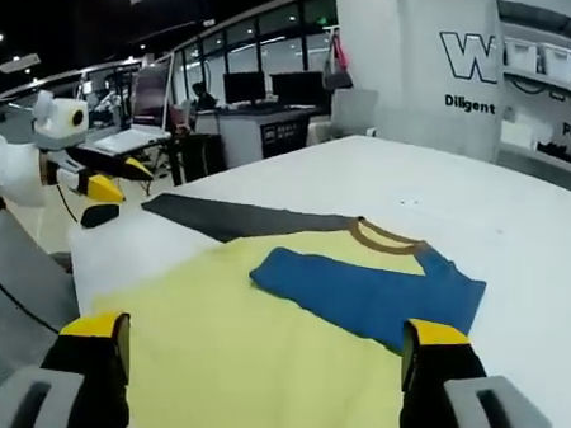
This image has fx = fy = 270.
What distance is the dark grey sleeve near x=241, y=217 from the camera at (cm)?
approximately 49.8 cm
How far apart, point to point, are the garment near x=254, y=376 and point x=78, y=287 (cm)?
approximately 29.9 cm
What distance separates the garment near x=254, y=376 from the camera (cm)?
approximately 21.5 cm
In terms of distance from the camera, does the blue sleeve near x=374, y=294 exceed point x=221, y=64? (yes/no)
no
